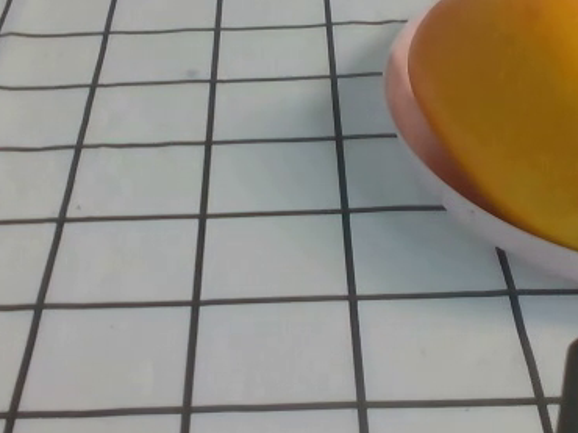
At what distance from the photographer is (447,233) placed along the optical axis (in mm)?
310

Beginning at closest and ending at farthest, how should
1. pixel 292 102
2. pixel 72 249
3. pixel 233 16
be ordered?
1. pixel 72 249
2. pixel 292 102
3. pixel 233 16

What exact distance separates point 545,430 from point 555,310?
0.142ft

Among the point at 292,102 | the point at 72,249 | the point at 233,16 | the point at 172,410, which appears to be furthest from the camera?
the point at 233,16

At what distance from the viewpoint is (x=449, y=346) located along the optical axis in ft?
0.906

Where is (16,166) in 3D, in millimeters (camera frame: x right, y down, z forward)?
(-101, -19, 348)

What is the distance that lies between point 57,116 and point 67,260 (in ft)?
0.270

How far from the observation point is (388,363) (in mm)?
273

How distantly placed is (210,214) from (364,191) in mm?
54

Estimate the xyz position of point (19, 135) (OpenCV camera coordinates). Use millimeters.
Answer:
(-103, -31, 361)

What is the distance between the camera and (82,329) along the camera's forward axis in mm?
288

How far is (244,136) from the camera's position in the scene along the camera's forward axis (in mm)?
353

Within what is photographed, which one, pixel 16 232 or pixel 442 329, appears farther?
pixel 16 232

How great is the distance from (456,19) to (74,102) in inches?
6.23

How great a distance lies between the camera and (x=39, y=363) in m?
0.279

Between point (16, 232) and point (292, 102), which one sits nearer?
point (16, 232)

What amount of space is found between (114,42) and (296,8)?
0.081 metres

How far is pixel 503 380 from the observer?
26.6 centimetres

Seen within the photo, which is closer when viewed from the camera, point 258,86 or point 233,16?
point 258,86

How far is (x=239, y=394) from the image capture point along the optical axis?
10.52 inches

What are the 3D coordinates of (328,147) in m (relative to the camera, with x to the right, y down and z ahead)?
(0.015, -0.025, 0.346)

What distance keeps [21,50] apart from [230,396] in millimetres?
209

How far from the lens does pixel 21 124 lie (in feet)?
1.201
